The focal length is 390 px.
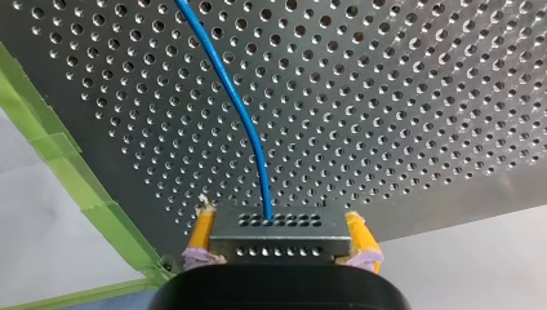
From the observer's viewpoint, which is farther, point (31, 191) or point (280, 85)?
point (31, 191)

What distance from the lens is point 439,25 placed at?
293 millimetres

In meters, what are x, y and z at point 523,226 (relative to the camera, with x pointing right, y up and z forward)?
(0.270, -0.066, 0.424)

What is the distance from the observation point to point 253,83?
0.33 metres

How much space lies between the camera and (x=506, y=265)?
466 mm

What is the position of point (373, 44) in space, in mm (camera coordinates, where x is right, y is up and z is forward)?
(77, 95, 306)

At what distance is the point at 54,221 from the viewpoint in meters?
0.43

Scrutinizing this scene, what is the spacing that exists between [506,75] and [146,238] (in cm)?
38.9

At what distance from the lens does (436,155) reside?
36.6 cm

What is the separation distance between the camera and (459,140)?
355 millimetres

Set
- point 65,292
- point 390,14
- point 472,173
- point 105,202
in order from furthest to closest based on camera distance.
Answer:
1. point 65,292
2. point 105,202
3. point 472,173
4. point 390,14

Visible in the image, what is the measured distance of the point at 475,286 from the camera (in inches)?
19.36

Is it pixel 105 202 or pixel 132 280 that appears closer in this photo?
pixel 105 202

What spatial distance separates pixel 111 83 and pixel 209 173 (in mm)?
120

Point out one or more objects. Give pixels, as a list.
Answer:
- connector [278,246]

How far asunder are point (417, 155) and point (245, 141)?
0.16 meters

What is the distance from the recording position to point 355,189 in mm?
392

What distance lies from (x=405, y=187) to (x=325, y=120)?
116 mm
